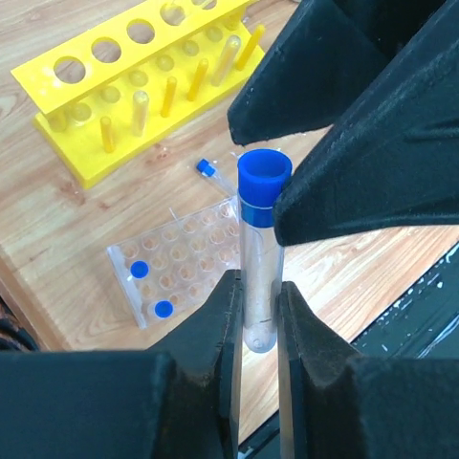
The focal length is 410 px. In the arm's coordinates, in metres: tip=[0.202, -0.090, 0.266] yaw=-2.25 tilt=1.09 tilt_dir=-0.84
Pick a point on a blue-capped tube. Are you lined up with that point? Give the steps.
Blue-capped tube: pixel (260, 249)
Going straight down, the gripper lands at: (186, 301)
Gap right in the picture ≈ -0.013 m (measured in the arm's xy plane; from this camera angle, the point appears right of the landing spot)
Gap up in the picture ≈ 0.006 m
Picture right, in the arm's axes = (cos(yaw), sin(yaw)) = (cos(-2.25), sin(-2.25)) = (-0.628, -0.778)
Picture up, in the arm's axes = (-sin(yaw), cos(yaw)) = (0.778, -0.628)
Move = gap right × picture right + gap up × picture up = -0.013 × (-0.628, -0.778) + 0.006 × (0.778, -0.628) = (0.013, 0.006) m
Target = tip + move = (0.202, -0.090) + (0.013, 0.006) = (0.215, -0.084) m
Length of the move = √(0.013² + 0.006²) = 0.014 m
Lined up (within 0.02 m)? 0.014 < 0.02, so yes
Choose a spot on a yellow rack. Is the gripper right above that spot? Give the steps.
Yellow rack: pixel (139, 96)
Going straight down, the gripper lands at: (186, 301)
Gap right in the picture ≈ -0.053 m
Gap up in the picture ≈ 0.154 m
Picture right, in the arm's axes = (cos(yaw), sin(yaw)) = (cos(-2.25), sin(-2.25)) = (-0.628, -0.778)
Picture up, in the arm's axes = (-sin(yaw), cos(yaw)) = (0.778, -0.628)
Move = gap right × picture right + gap up × picture up = -0.053 × (-0.628, -0.778) + 0.154 × (0.778, -0.628) = (0.153, -0.055) m
Target = tip + move = (0.202, -0.090) + (0.153, -0.055) = (0.355, -0.145) m
Length of the move = √(0.153² + (-0.055)²) = 0.163 m
Lined up (within 0.02 m)? 0.163 ≥ 0.02, so no
